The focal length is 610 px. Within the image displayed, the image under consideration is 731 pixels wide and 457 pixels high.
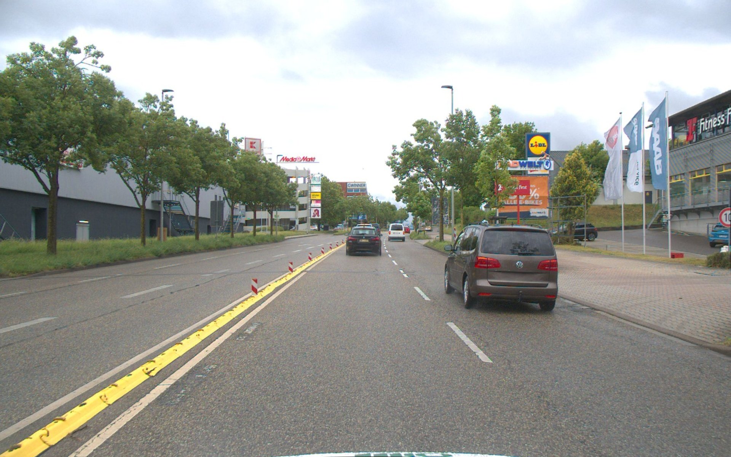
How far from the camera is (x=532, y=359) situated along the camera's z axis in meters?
7.15

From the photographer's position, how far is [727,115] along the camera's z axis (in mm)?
47273

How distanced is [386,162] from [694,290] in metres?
34.4

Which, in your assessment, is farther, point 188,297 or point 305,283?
point 305,283

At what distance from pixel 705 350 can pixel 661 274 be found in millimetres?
10046

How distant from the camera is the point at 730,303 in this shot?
37.5ft

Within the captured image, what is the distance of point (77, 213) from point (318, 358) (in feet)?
174

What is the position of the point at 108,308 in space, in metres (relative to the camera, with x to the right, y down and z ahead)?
(-5.05, 1.53, 11.81)

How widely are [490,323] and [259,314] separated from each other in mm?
3893

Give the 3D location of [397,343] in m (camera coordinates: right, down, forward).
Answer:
(0.33, 1.47, 7.98)

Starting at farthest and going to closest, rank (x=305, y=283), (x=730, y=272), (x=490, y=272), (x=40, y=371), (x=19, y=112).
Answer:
1. (x=19, y=112)
2. (x=730, y=272)
3. (x=305, y=283)
4. (x=490, y=272)
5. (x=40, y=371)

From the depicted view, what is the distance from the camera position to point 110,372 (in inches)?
251

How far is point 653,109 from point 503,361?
2430 cm

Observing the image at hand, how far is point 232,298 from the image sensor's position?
506 inches

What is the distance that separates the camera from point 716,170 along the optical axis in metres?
48.9

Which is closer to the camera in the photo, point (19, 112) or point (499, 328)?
point (499, 328)

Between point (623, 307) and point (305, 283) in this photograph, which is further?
point (305, 283)

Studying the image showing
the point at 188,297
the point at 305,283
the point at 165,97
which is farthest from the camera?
the point at 165,97

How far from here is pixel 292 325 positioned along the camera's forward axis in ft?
31.0

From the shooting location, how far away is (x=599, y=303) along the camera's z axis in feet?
41.1

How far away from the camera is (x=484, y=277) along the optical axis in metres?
10.9

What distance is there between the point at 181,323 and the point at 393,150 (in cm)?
3649

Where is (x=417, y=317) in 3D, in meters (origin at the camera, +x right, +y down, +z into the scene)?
(0.77, 1.48, 10.32)
